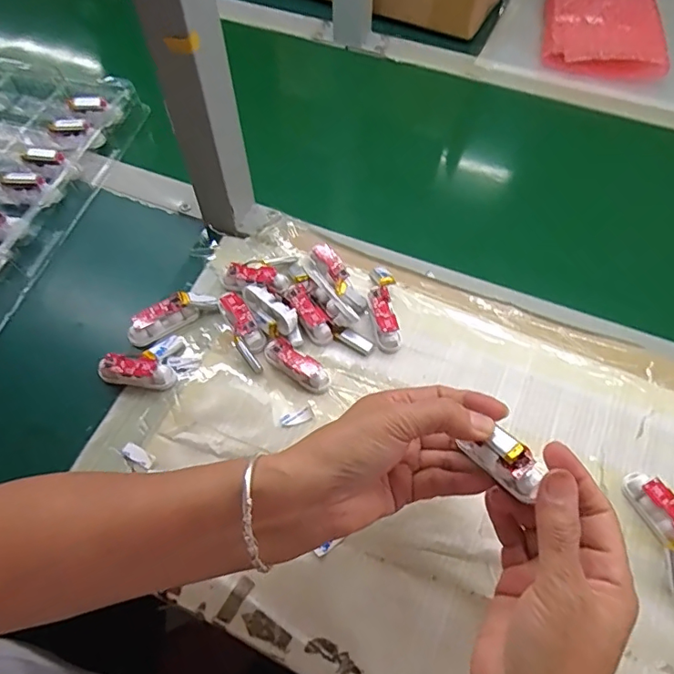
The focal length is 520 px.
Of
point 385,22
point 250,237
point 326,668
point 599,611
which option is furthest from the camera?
point 385,22

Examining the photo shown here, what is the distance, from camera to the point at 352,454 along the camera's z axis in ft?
0.916

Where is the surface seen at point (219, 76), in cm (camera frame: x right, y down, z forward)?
(-9.1, -20.1, 39.8)

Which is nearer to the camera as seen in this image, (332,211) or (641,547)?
(641,547)

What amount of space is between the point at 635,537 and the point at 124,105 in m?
0.635

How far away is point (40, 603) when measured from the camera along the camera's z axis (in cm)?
27.9

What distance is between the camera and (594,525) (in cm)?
28.4

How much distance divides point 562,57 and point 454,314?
401 mm

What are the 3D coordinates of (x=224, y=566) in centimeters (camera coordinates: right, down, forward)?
(-6.3, 13.0, 29.1)

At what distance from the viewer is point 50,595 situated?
0.912ft

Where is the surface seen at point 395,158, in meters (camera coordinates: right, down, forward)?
(0.100, -0.304, 0.884)

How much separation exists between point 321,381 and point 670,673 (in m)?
0.297

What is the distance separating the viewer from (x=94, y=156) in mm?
563

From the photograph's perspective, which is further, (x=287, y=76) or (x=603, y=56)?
(x=287, y=76)

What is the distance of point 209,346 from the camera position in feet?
1.457

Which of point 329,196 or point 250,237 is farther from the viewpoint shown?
point 329,196

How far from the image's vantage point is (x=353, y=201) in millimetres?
929

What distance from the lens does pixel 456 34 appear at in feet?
2.223

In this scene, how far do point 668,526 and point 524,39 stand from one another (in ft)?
2.101

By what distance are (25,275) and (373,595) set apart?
41.2 cm

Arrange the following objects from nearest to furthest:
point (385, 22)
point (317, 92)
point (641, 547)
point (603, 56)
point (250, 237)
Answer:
1. point (641, 547)
2. point (250, 237)
3. point (603, 56)
4. point (385, 22)
5. point (317, 92)

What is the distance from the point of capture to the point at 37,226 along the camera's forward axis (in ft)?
1.641

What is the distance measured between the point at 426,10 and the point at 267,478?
0.659 meters
